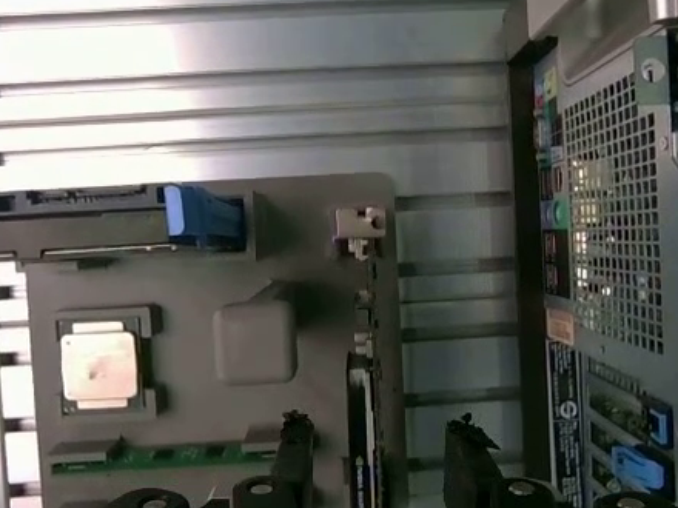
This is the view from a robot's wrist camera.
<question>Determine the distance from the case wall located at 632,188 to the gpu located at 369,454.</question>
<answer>168 millimeters.</answer>
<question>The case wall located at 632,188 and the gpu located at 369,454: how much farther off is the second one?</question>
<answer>41 millimeters.</answer>
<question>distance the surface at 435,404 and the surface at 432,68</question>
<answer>204 millimeters.</answer>
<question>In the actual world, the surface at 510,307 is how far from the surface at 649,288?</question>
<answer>136 millimeters.</answer>
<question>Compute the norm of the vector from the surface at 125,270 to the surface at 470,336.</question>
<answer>210 millimeters.</answer>
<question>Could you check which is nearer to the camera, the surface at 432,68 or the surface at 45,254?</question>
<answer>The surface at 45,254.</answer>
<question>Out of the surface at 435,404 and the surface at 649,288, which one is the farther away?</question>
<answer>The surface at 435,404.</answer>
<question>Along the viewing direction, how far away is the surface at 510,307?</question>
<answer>368 millimeters.</answer>
